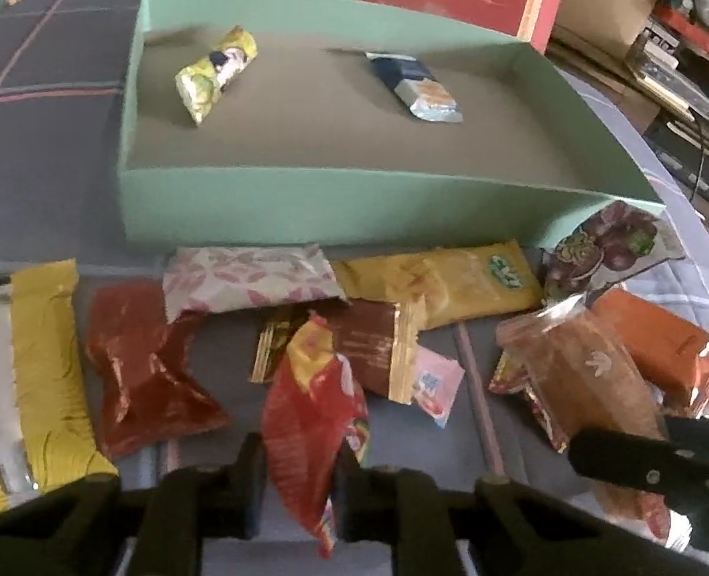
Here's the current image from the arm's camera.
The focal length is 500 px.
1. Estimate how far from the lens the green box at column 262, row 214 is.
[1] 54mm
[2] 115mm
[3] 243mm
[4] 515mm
[3] 243mm
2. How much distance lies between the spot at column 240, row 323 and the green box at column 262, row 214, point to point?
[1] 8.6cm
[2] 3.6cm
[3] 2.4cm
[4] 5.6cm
[4] 5.6cm
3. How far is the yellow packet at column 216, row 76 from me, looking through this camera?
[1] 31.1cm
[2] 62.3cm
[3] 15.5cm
[1] 31.1cm
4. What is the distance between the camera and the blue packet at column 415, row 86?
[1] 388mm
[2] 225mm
[1] 388mm
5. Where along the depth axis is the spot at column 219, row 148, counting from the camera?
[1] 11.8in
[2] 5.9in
[1] 11.8in
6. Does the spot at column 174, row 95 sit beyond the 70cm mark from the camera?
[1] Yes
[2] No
[2] No
